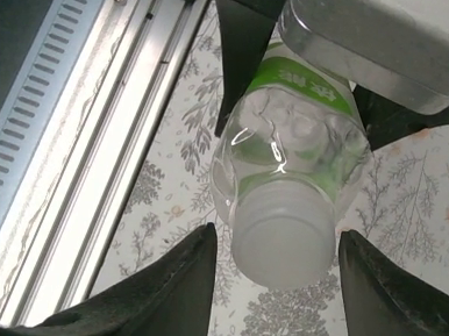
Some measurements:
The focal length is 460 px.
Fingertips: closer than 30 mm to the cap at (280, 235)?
Yes

